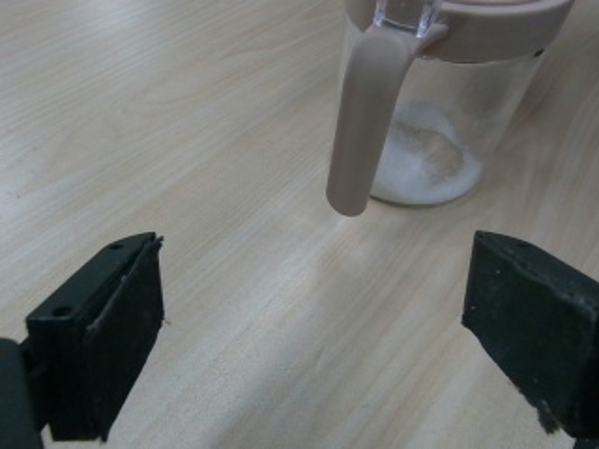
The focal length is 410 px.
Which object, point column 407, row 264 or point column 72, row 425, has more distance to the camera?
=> point column 407, row 264
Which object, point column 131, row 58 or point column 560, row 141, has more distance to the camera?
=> point column 131, row 58
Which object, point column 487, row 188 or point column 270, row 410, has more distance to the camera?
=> point column 487, row 188
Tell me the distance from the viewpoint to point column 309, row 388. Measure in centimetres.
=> 14.4 cm
